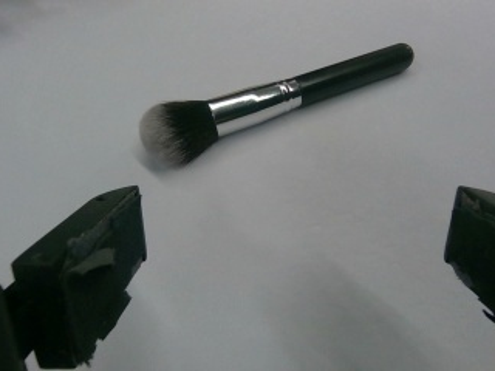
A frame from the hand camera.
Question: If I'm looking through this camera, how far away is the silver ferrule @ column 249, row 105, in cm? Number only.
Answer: 18.1

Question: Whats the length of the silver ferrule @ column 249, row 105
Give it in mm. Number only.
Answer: 50

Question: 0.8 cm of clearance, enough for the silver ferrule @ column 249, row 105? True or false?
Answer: False

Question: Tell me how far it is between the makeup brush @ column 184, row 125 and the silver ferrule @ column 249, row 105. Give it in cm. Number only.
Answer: 3.6

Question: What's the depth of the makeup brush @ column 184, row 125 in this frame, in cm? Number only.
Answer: 17.0

